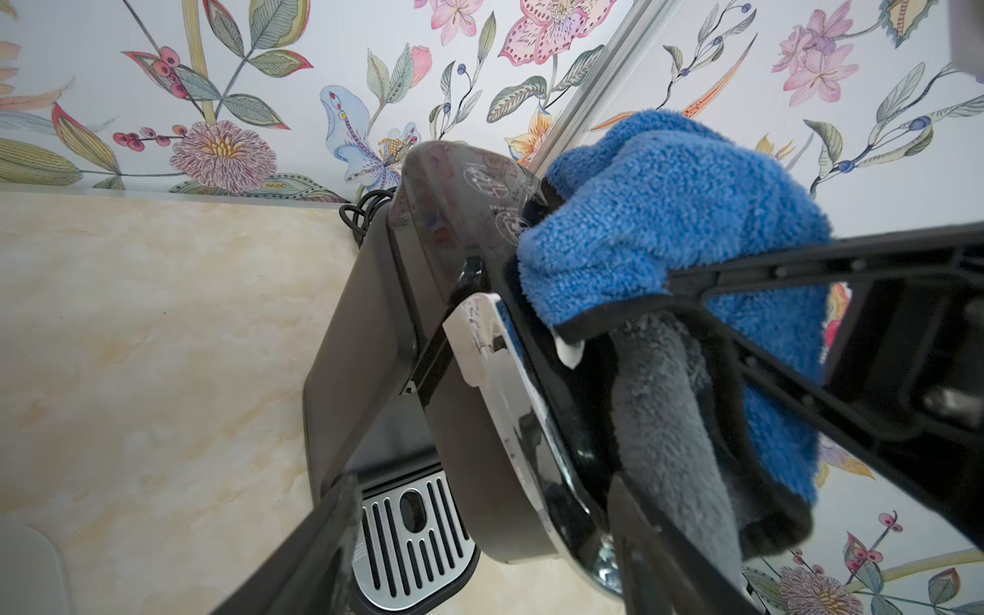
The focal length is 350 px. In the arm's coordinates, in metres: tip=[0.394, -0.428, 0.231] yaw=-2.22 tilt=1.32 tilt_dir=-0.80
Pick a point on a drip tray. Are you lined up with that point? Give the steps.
Drip tray: pixel (415, 558)
Going straight down, the gripper lands at: (316, 605)
Error right in the picture: about 0.056 m
Error up in the picture: about 0.027 m
Picture right, in the arm's axes = (cos(yaw), sin(yaw)) = (cos(-2.22), sin(-2.22)) = (-0.605, -0.797)
Picture up, in the arm's axes = (-sin(yaw), cos(yaw)) = (0.797, -0.605)
Move = error right * picture right + error up * picture up = 0.056 * (-0.605, -0.797) + 0.027 * (0.797, -0.605) = (-0.012, -0.061) m
New position = tip + move = (0.394, -0.428) + (-0.012, -0.061) = (0.382, -0.489) m
Length of the move = sqrt((-0.012)^2 + (-0.061)^2) = 0.062 m
Lined up (within 0.02 m)? 0.062 >= 0.02, so no
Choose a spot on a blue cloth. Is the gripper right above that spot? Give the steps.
Blue cloth: pixel (678, 199)
Going straight down, the gripper lands at: (316, 605)
Error right in the picture: about 0.017 m
Error up in the picture: about 0.055 m
Picture right, in the arm's axes = (cos(yaw), sin(yaw)) = (cos(-2.22), sin(-2.22)) = (-0.605, -0.797)
Picture up, in the arm's axes = (-sin(yaw), cos(yaw)) = (0.797, -0.605)
Move = error right * picture right + error up * picture up = 0.017 * (-0.605, -0.797) + 0.055 * (0.797, -0.605) = (0.034, -0.047) m
New position = tip + move = (0.394, -0.428) + (0.034, -0.047) = (0.428, -0.475) m
Length of the move = sqrt(0.034^2 + (-0.047)^2) = 0.058 m
Lined up (within 0.02 m)? 0.058 >= 0.02, so no
